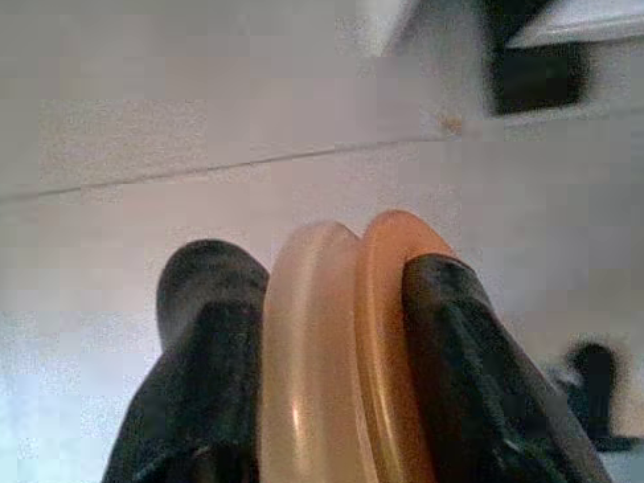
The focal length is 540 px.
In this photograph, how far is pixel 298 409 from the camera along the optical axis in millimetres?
69

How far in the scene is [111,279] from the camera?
62.9 cm

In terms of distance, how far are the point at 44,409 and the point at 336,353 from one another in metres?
0.671

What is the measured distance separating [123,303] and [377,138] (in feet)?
1.197

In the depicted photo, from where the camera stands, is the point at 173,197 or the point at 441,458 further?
the point at 173,197

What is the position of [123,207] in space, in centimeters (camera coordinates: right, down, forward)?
(-23.8, -4.1, 63.4)

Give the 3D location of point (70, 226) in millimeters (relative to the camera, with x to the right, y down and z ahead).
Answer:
(-301, -18, 630)

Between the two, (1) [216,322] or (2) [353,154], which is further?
(2) [353,154]

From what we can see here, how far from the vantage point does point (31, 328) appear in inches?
24.50

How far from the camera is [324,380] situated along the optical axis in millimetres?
73

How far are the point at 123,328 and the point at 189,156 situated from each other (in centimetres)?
22.1

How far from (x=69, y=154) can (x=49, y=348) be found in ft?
0.770

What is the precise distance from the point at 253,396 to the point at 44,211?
2.145 ft

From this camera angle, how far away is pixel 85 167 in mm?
634

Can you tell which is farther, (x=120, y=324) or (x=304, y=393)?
(x=120, y=324)

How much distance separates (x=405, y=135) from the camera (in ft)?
2.167

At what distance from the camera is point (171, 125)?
2.105ft

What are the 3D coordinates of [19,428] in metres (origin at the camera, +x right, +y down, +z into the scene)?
(-0.365, 0.225, 0.627)

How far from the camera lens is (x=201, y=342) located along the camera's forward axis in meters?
0.070

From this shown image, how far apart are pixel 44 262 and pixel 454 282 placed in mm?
648

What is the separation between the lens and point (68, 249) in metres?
0.628
